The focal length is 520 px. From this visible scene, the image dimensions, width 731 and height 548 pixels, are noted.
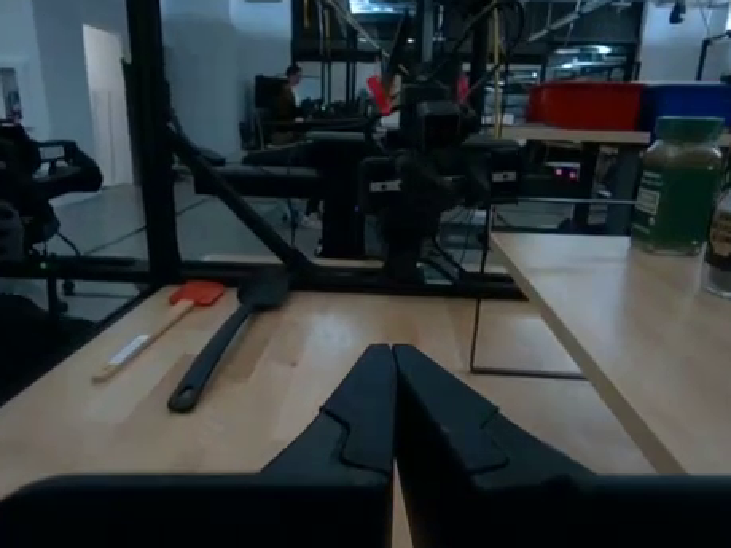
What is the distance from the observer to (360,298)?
746mm

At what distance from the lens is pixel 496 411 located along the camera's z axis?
0.249 ft

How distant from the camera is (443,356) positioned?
22.70 inches

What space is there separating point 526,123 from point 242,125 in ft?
10.417

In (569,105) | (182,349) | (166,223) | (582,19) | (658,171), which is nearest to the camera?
(658,171)

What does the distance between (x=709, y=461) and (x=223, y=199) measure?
2.208 ft

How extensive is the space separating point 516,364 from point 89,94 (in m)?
5.265

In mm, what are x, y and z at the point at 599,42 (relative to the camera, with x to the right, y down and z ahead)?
(2310, -2293, 5220)

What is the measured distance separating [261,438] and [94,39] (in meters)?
5.500

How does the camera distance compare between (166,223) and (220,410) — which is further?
(166,223)

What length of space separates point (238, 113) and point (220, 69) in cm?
43.0

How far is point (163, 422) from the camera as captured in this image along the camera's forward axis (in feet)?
1.414

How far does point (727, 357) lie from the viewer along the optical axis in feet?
0.793

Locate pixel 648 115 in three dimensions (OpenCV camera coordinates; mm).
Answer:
(1285, -720, 2404)

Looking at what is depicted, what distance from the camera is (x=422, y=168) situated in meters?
0.555

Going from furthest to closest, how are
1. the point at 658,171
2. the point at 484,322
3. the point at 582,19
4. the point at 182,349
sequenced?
the point at 582,19 → the point at 484,322 → the point at 182,349 → the point at 658,171

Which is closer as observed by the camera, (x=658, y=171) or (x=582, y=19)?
(x=658, y=171)

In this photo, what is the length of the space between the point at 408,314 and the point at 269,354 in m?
0.212

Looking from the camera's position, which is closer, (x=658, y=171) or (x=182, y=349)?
(x=658, y=171)

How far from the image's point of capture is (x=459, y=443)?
66 millimetres

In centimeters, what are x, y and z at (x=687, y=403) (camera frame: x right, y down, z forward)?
(12.2, 5.0, 20.1)

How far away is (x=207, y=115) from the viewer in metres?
4.920

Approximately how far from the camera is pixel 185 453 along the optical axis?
0.392 m
